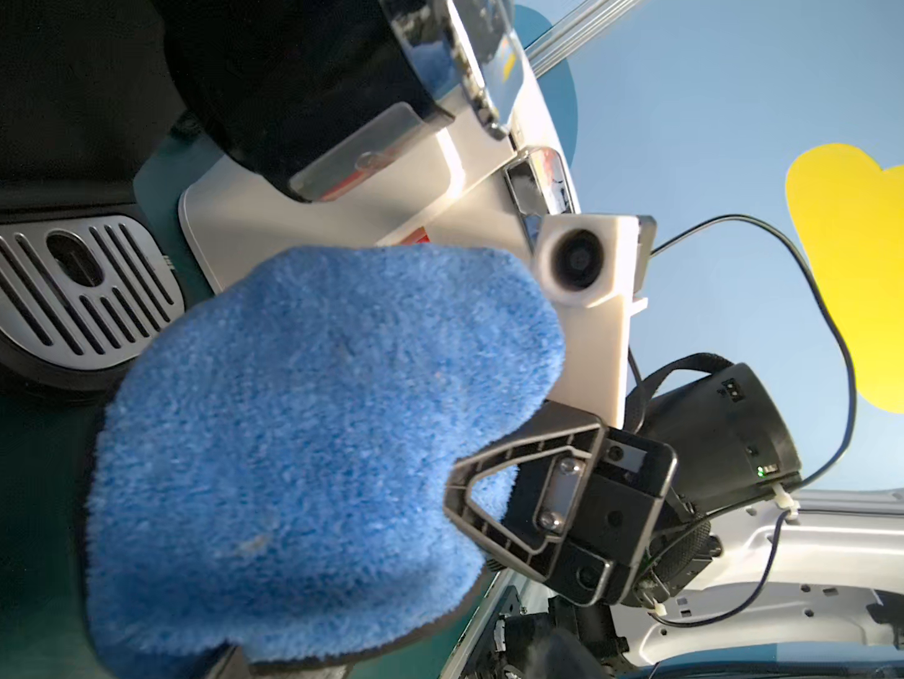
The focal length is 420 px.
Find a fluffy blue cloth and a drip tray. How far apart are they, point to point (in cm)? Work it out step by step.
Fluffy blue cloth: pixel (292, 420), depth ≈ 8.7 cm
Drip tray: pixel (74, 285), depth ≈ 19.6 cm
Gap in the image plane ≈ 14.0 cm
Depth gap = 19.6 − 8.7 = 10.9 cm
Straight-line distance = √(gap in the image plane² + depth gap²) = √(14.0² + 10.9²) = 17.7 cm
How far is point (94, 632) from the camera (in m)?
0.077
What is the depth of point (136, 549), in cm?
7.8
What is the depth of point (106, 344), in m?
0.200
